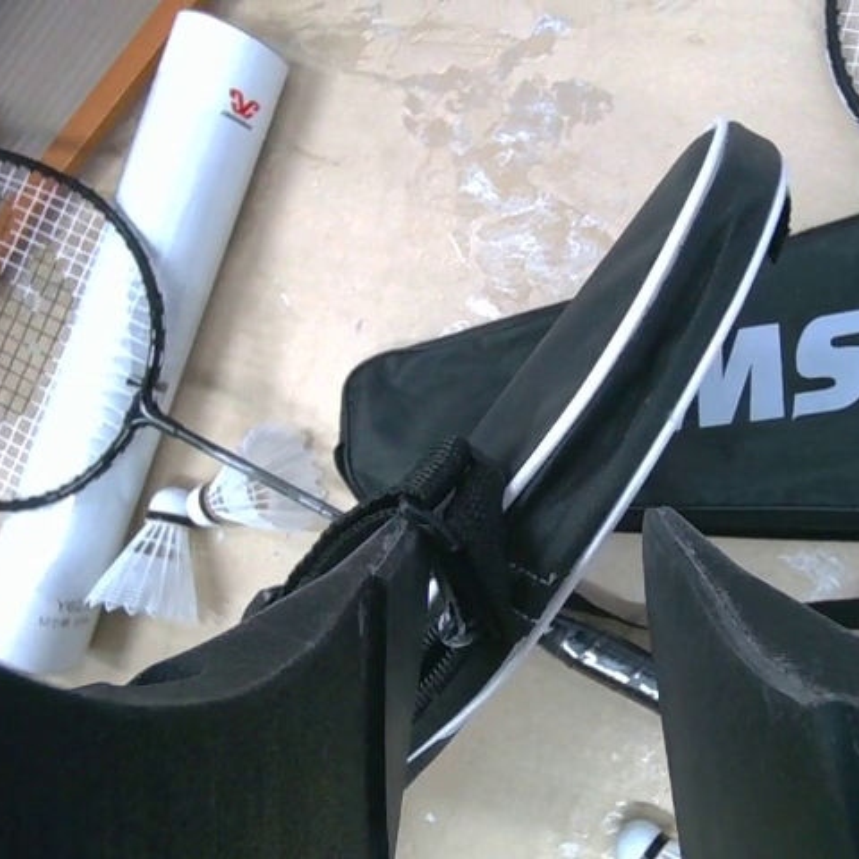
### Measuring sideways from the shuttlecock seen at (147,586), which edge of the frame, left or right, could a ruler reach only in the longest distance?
right

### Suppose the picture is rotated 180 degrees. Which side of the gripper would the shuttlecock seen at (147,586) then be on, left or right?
right

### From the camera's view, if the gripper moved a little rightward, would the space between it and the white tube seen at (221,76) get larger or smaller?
larger

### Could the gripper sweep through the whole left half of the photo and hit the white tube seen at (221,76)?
yes

